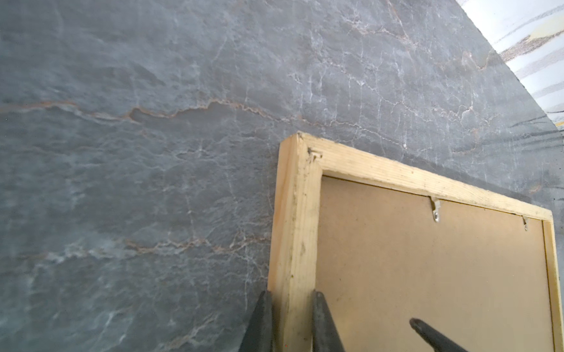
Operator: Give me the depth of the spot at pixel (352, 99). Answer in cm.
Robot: 14.6
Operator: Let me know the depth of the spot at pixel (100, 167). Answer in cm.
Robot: 8.2
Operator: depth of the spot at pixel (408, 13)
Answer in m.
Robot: 0.193
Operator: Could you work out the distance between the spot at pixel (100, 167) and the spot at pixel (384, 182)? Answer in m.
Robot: 0.135
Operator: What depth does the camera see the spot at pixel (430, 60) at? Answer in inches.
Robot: 8.0
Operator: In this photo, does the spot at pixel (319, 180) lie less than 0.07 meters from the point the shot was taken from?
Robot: no
